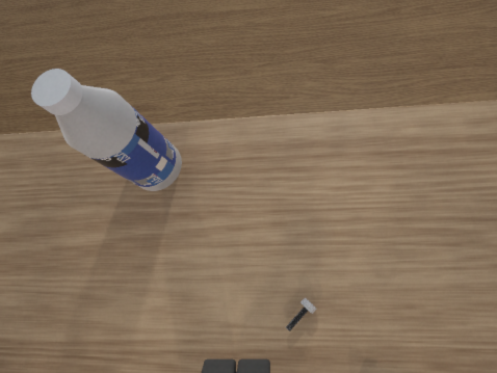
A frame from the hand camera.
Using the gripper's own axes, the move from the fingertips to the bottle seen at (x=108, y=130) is 121 mm to the left, 44 mm up and 208 mm forward.
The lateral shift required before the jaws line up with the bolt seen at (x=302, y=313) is 31 mm to the right.
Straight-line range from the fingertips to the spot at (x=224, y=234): 274 mm.
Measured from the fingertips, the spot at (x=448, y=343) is 272 mm away.
